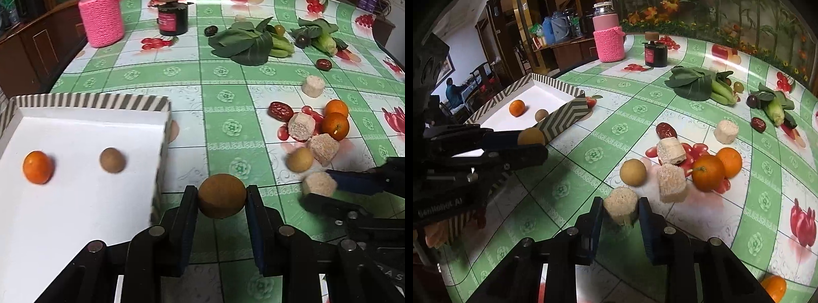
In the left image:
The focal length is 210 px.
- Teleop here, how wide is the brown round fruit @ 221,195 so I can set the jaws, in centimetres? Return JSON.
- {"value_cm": 2.6}
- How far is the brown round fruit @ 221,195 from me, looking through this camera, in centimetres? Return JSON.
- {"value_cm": 10.5}
